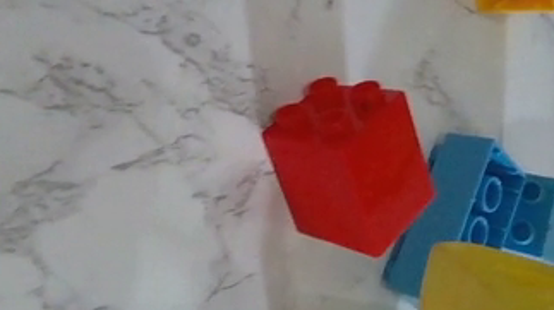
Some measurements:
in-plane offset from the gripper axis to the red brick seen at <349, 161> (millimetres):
44 to the right, then 39 down
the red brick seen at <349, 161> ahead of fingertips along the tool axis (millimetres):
78
